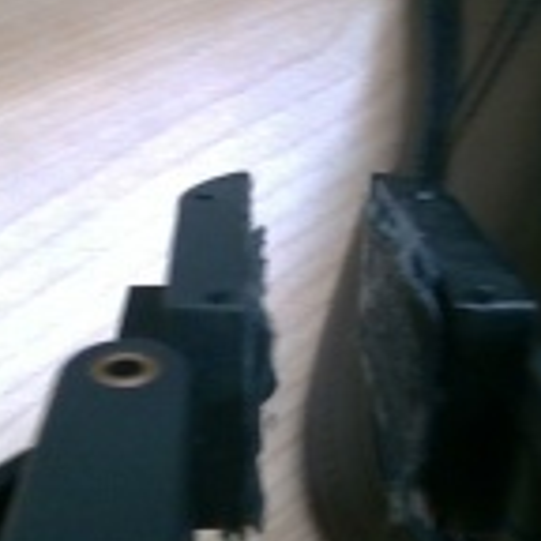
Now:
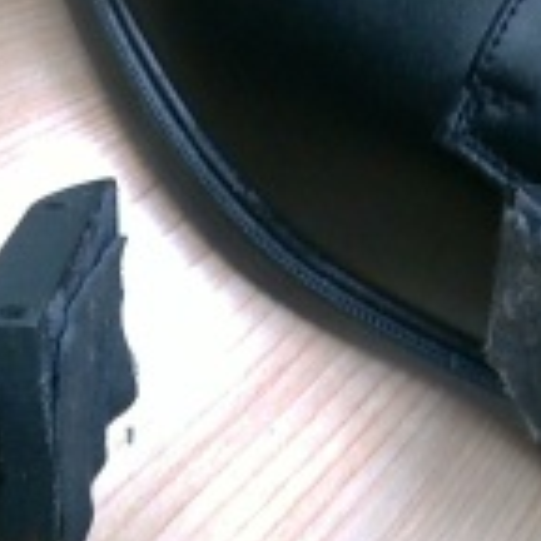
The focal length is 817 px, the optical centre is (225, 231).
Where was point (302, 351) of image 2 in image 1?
hidden
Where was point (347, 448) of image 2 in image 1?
hidden
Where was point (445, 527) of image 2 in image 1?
out of view
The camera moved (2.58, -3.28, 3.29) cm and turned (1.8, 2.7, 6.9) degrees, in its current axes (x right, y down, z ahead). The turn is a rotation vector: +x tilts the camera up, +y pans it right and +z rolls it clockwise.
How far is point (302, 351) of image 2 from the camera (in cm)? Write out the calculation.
Match in image 1: hidden, so can't triangulate
Estimated depth ≈ 17.2 cm
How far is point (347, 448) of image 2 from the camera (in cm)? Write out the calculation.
Match in image 1: hidden, so can't triangulate
Estimated depth ≈ 16.5 cm
